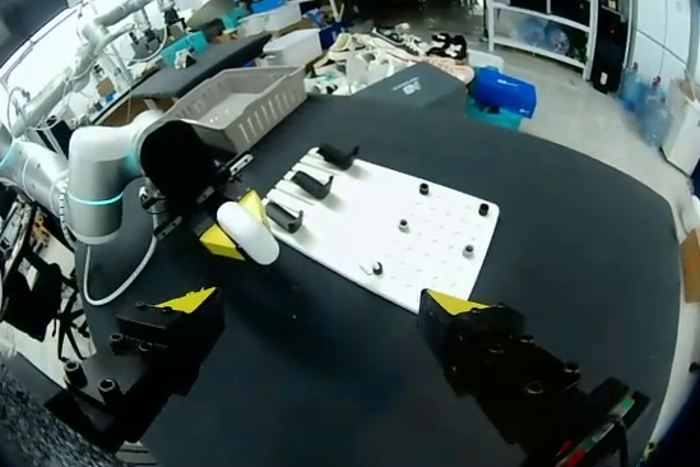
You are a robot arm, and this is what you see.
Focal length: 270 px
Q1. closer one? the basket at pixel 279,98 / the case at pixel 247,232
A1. the case

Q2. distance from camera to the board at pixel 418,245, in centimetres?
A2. 27.8 centimetres

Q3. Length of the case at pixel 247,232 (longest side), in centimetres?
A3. 5.8 centimetres

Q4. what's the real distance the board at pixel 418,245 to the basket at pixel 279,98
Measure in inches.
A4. 16.0 inches

